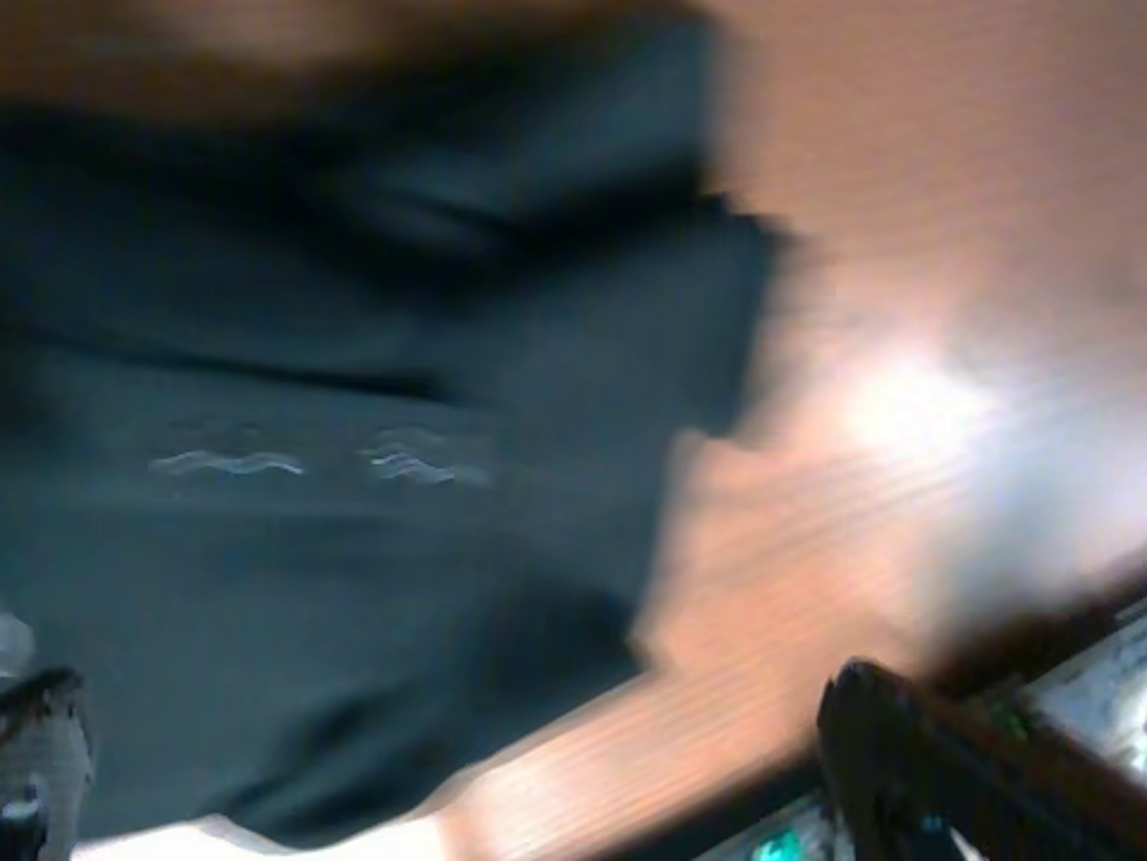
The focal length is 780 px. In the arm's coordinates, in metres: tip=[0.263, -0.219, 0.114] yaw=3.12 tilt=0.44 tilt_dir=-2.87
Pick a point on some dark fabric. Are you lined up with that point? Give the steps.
Dark fabric: pixel (350, 338)
Spot straight below the gripper: (261, 422)
Offset right in the image ~ 0.024 m
Offset up in the image ~ 0.020 m
Image right, in the arm's axes = (cos(yaw), sin(yaw)) = (cos(3.12), sin(3.12)) = (-1.000, 0.022)
Image up, in the arm's axes = (-sin(yaw), cos(yaw)) = (-0.022, -1.000)
Move = offset right * image right + offset up * image up = 0.024 * (-1.000, 0.022) + 0.020 * (-0.022, -1.000) = (-0.024, -0.019) m
Target = tip + move = (0.263, -0.219) + (-0.024, -0.019) = (0.239, -0.238) m
Distance to move = sqrt((-0.024)**2 + (-0.019)**2) = 0.031 m
Lined up (within 0.02 m)? 0.031 >= 0.02, so no
